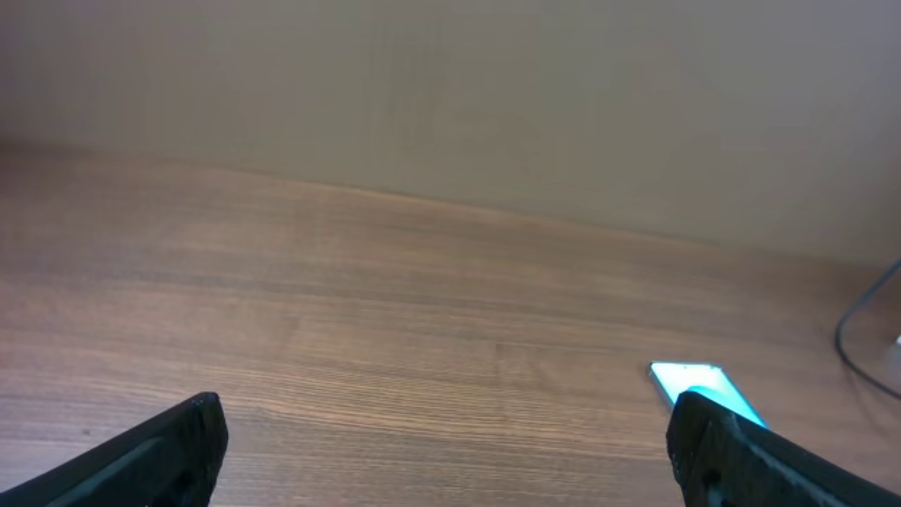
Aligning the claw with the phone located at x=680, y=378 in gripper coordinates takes 19 centimeters to the right and 19 centimeters down.
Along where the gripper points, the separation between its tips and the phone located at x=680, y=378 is 23 centimeters.
